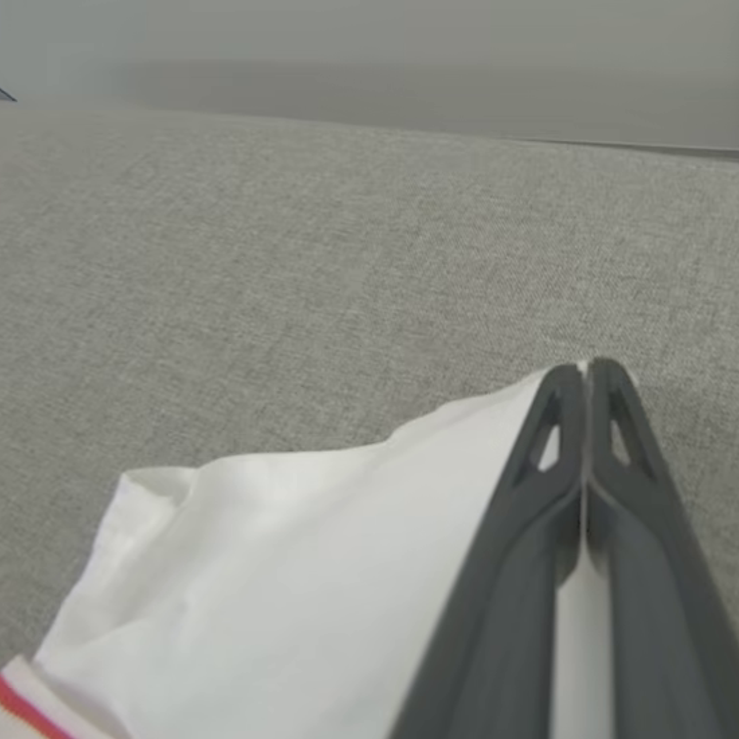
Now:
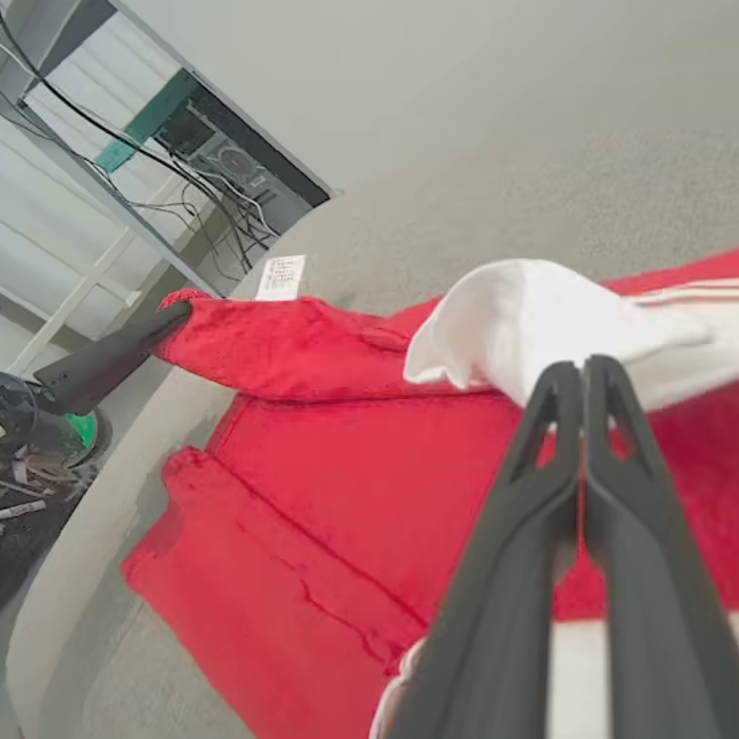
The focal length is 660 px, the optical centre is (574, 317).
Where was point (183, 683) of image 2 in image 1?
out of view
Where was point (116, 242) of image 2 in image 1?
out of view
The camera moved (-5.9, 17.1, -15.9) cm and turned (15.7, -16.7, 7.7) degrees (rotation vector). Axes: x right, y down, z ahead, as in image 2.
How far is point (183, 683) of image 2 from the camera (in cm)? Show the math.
Match in image 1: out of view, so can't triangulate
Estimated depth ≈ 29.7 cm
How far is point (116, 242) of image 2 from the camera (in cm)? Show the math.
Match in image 1: out of view, so can't triangulate
Estimated depth ≈ 219.8 cm
